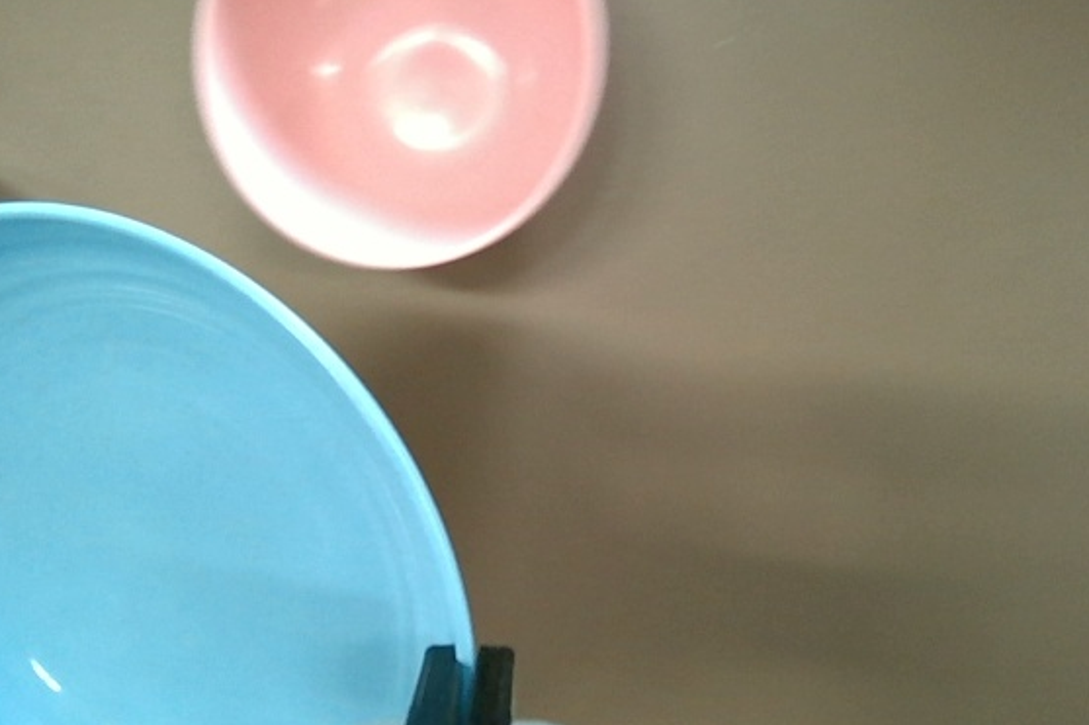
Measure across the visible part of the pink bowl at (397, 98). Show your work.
Actual size ≈ 13.5 cm
Edges: (200, 107), (597, 107)
Size in pixels = 597 - 200 = 397 px
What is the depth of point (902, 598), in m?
0.31
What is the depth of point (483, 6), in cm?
27.7
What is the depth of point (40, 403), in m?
0.18
